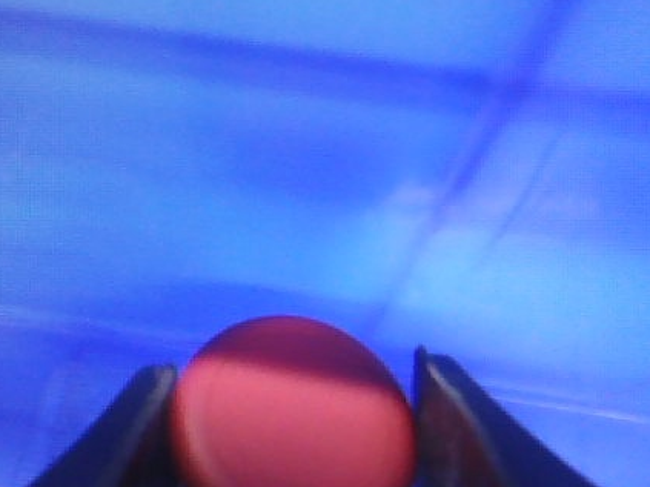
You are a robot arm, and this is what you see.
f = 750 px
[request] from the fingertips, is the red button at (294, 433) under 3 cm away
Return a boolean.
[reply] True
